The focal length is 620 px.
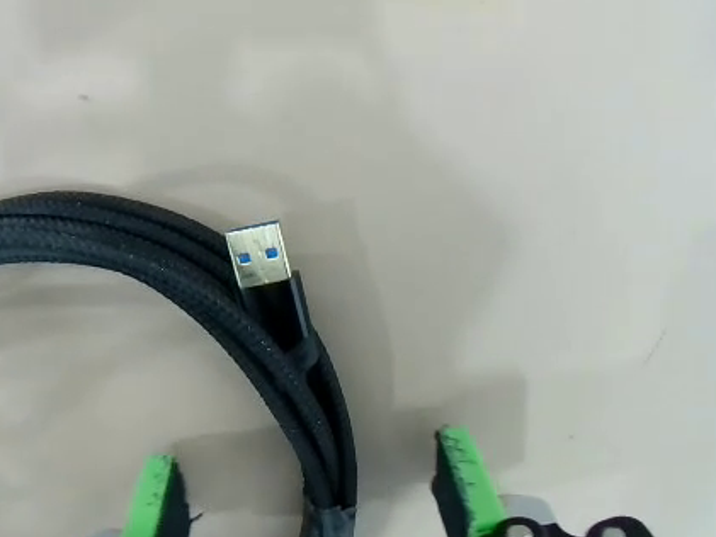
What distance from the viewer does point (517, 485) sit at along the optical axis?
17.1 cm

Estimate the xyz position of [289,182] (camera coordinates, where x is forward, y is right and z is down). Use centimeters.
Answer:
(14.0, -1.5, -2.0)

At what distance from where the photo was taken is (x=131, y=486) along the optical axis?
147 millimetres

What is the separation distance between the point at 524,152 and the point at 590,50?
3.6 centimetres

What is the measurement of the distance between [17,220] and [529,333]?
0.131m

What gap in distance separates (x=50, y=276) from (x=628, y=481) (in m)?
0.184

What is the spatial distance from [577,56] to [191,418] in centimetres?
13.7

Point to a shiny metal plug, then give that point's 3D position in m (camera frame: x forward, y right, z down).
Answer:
[259, 252], at (0.128, -0.021, -0.003)

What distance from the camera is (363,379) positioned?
6.04 inches

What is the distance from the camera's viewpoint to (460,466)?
13.2 cm

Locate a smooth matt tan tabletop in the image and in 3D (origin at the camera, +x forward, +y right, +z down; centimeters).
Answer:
(579, 170), at (15.7, 5.9, -2.6)

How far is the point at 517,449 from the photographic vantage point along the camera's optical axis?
0.169m

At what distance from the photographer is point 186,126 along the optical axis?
133mm

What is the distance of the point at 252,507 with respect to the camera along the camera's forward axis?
0.513 ft

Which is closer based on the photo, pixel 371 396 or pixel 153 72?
pixel 153 72

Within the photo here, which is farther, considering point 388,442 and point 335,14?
point 388,442

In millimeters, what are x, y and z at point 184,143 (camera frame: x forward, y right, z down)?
(134, -39, -29)

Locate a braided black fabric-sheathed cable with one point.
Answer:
[87, 228]

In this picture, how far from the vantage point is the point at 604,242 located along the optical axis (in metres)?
0.163
